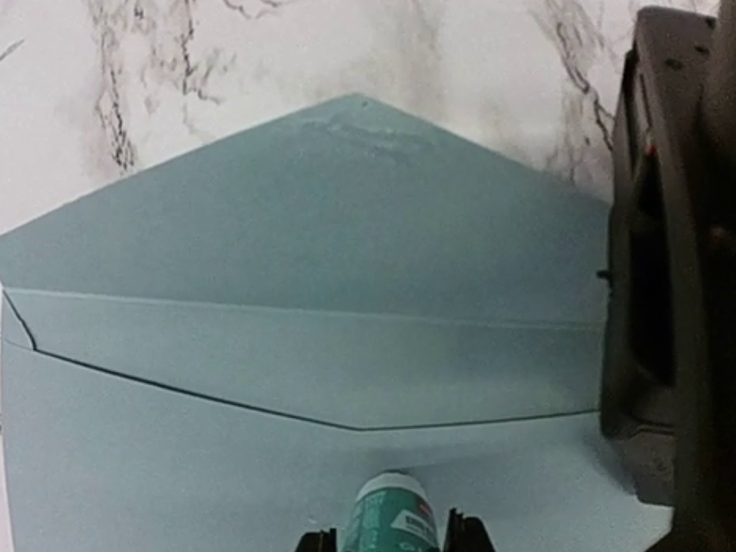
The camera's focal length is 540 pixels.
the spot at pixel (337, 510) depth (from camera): 0.131 m
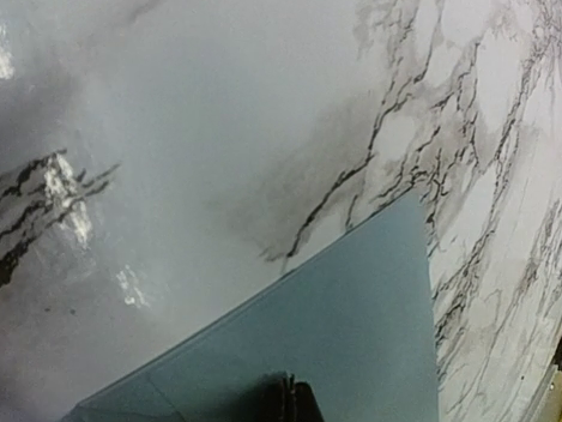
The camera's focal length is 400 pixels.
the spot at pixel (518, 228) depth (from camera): 0.196 m
